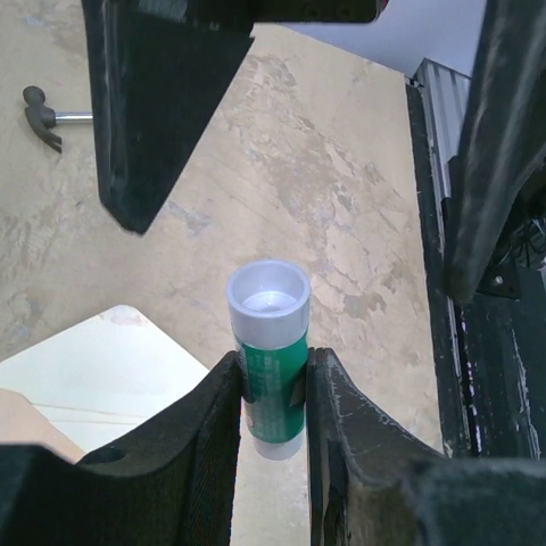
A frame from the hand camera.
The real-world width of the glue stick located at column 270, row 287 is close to 1.8 cm.
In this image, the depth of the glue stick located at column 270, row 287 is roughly 12.6 cm.
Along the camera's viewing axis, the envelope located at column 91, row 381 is 35.0 cm out.
